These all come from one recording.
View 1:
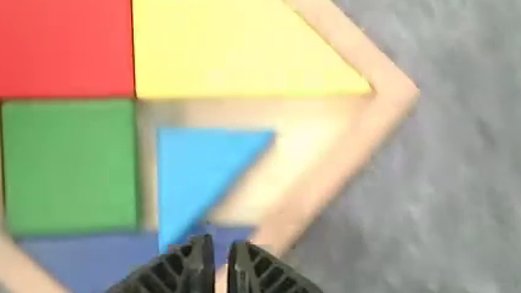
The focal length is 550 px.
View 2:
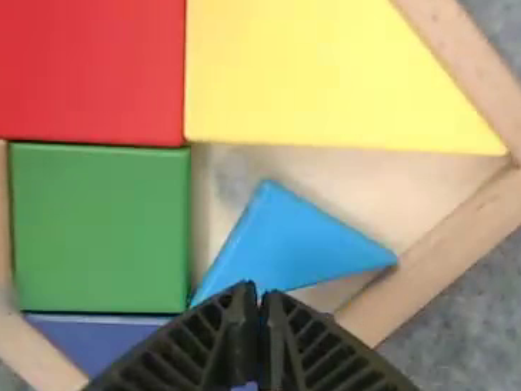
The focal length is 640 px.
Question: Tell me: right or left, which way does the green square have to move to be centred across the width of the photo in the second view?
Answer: right

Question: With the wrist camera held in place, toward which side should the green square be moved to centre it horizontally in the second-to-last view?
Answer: right

